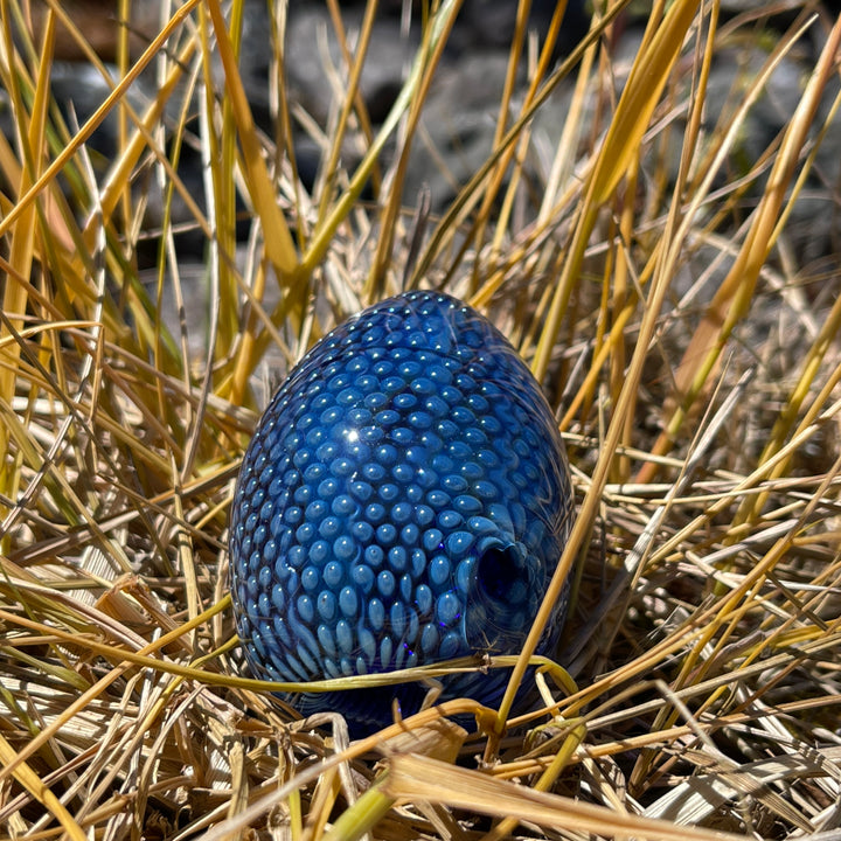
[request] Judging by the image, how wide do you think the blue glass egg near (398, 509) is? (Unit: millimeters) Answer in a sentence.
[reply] A grasp on the blue glass egg near (398, 509) requires a jaw opening of about 56mm.
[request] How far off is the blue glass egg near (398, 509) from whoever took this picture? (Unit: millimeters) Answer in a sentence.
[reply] Measured from the camera, the blue glass egg near (398, 509) is 236mm away.
